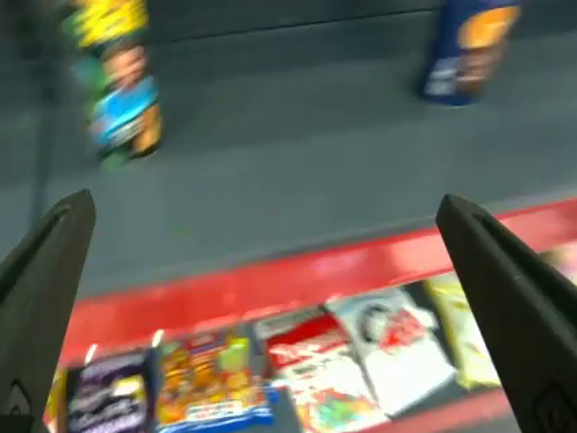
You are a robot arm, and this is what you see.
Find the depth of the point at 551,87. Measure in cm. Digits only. 53.4
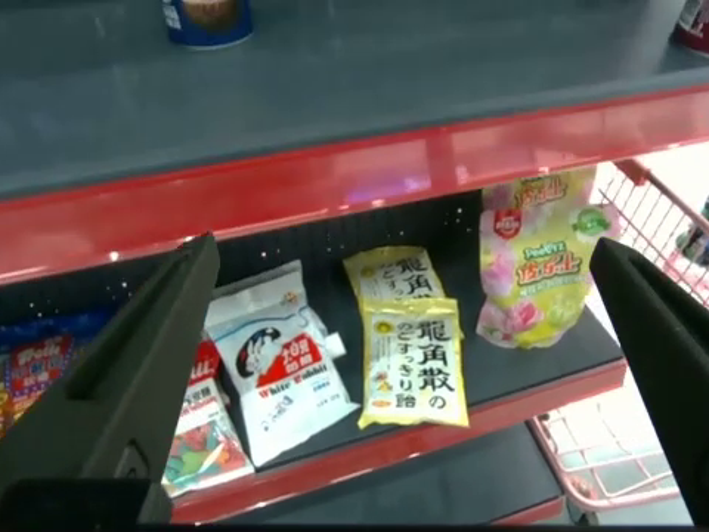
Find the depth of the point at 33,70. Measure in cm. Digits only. 34.9
